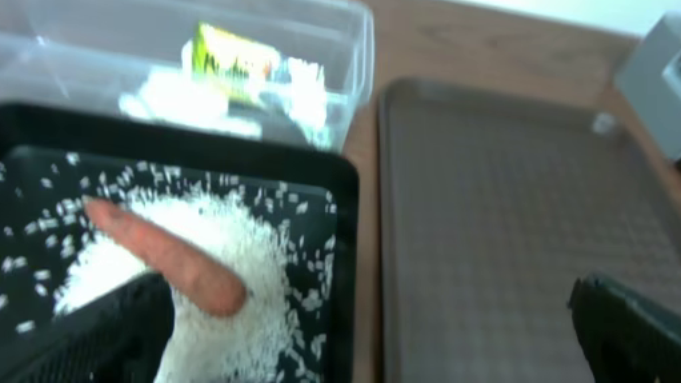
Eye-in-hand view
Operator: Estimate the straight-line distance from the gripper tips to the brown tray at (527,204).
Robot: 33.2 cm
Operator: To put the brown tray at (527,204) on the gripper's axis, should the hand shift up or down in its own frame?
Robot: down
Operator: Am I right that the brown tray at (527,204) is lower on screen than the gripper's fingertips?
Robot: no
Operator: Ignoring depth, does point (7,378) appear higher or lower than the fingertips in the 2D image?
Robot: lower
